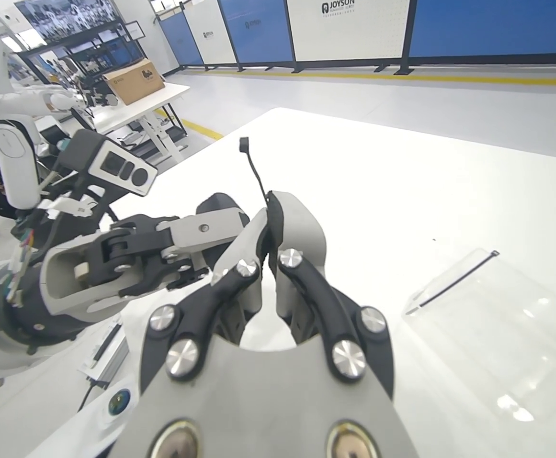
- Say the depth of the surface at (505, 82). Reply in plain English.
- Maybe 4.3 feet.
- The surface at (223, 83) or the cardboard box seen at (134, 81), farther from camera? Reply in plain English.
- The surface at (223, 83) is further away.
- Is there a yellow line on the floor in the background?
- Yes, there is.
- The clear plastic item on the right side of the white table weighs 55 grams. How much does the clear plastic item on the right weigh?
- 55 grams
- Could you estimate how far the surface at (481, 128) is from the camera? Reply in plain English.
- 3.8 feet from the camera.
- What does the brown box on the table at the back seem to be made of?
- Cardboard
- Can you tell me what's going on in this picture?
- A robot gripper with grey and black fingers is held over a white table, with another robotic arm to its left, a clear plastic item on the right, and a workshop area with blue and white partitions behind.
